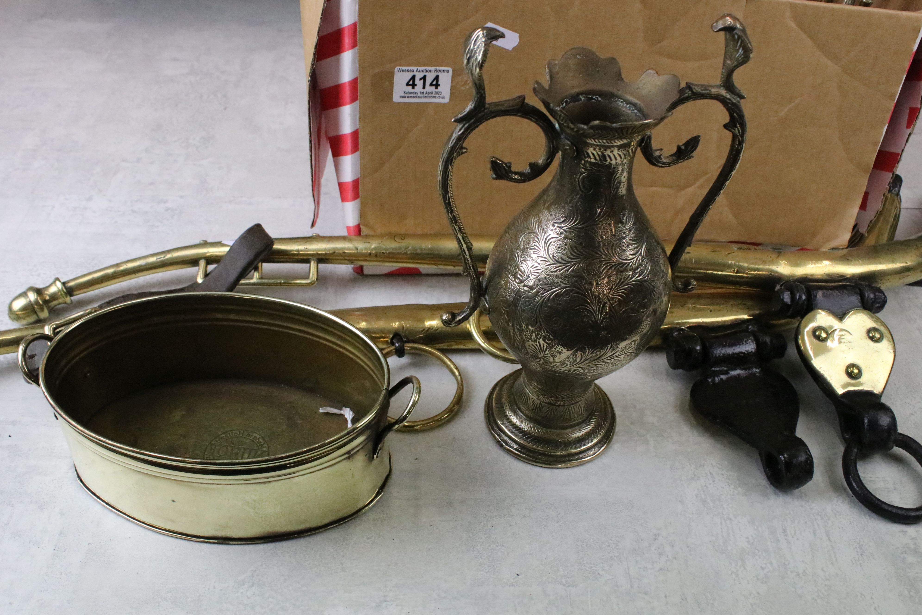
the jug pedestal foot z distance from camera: 32.1 inches
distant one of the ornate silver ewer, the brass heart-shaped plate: The brass heart-shaped plate
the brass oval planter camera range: 32.2 inches
